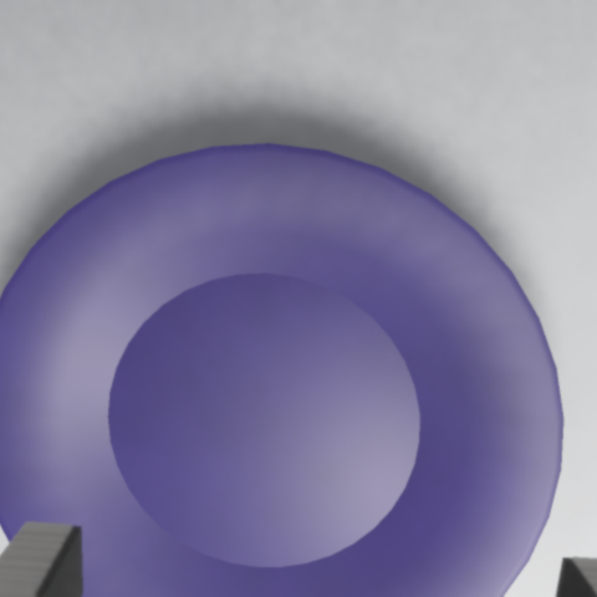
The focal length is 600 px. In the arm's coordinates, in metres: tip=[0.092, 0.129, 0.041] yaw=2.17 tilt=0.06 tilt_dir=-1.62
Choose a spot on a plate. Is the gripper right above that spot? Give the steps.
Plate: pixel (271, 386)
Where the gripper would land: (312, 362)
Gap right in the picture ≈ -0.015 m
Gap up in the picture ≈ -0.010 m
Picture right, in the arm's axes = (cos(yaw), sin(yaw)) = (cos(2.17), sin(2.17)) = (-0.564, 0.826)
Picture up, in the arm's axes = (-sin(yaw), cos(yaw)) = (-0.826, -0.564)
Move = gap right × picture right + gap up × picture up = -0.015 × (-0.564, 0.826) + (-0.010) × (-0.826, -0.564) = (0.017, -0.007) m
Target = tip + move = (0.092, 0.129) + (0.017, -0.007) = (0.109, 0.122) m
Distance to move = √(0.017² + (-0.007)²) = 0.018 m
Lined up (within 0.02 m)? 0.018 < 0.02, so yes
